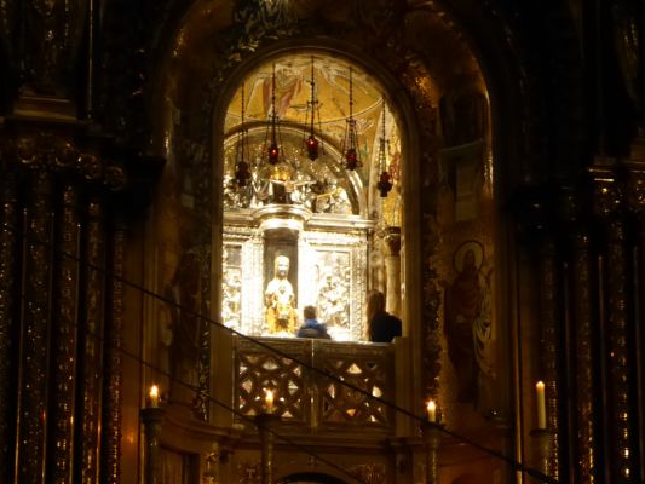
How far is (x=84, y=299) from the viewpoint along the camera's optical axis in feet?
49.3

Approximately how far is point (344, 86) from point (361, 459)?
445cm

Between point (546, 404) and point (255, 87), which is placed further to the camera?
point (255, 87)

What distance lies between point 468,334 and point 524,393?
1.03 m

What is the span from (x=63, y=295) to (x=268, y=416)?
226 cm

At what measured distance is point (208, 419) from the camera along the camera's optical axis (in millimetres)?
16605

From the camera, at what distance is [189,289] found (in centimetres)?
1676

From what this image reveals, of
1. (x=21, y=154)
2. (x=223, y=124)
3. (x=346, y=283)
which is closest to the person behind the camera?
(x=21, y=154)

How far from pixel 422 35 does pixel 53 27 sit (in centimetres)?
408

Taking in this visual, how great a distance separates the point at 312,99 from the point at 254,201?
4.41 feet

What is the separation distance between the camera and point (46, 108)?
48.9ft

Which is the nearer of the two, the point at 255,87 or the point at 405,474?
the point at 405,474

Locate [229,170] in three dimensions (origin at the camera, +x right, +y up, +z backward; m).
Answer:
(-0.98, 0.76, -20.81)

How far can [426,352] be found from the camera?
17536mm

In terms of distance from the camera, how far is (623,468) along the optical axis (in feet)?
51.8

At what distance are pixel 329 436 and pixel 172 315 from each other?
1992 mm

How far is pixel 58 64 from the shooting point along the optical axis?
49.3 feet

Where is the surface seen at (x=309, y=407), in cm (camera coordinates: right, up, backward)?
(-12, -147, -1753)

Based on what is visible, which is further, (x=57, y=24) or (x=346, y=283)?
(x=346, y=283)

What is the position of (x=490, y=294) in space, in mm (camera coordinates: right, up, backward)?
(1455, -455, -17086)

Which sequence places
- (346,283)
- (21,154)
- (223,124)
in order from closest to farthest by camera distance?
(21,154) < (223,124) < (346,283)

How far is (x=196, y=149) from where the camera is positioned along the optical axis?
17.2 m

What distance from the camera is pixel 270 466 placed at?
13.7 metres
